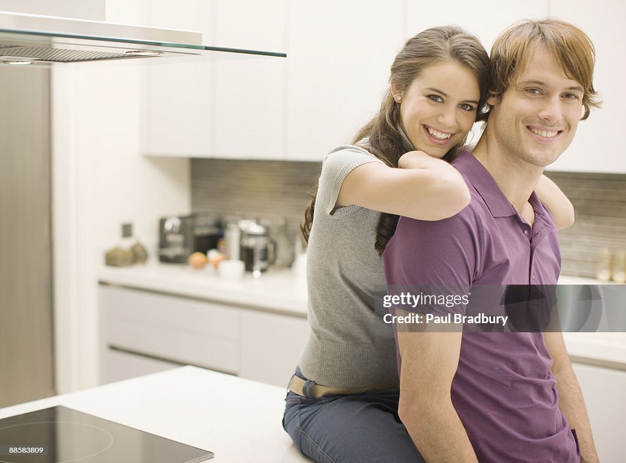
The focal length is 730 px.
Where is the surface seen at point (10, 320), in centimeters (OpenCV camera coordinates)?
(-137, 41, 331)

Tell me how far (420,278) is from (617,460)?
145 centimetres

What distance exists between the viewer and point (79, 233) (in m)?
3.40

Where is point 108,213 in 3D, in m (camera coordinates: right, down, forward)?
(-0.98, -0.09, 3.51)

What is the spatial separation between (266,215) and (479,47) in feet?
7.83

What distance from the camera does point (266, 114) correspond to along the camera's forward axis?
127 inches

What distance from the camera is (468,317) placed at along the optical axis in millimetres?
1255

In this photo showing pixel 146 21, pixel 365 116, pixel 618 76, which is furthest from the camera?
pixel 365 116

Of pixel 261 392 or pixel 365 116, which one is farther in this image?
pixel 365 116

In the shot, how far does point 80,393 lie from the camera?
64.6 inches

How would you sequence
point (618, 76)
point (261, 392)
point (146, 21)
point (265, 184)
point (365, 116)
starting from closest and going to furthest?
point (146, 21), point (261, 392), point (618, 76), point (365, 116), point (265, 184)

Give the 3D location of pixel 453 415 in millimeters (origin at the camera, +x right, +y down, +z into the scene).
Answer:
(236, 310, 1230)

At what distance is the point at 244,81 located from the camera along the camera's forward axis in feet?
10.8

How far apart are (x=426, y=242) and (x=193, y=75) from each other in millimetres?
2461

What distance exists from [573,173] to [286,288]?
4.06ft

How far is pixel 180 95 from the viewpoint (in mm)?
3492

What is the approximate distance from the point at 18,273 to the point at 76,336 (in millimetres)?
405

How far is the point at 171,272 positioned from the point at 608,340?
77.0 inches

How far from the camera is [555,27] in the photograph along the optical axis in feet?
4.27

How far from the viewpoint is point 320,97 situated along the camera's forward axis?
304 cm

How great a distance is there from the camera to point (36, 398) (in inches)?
136

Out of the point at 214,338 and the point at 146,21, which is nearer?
the point at 146,21
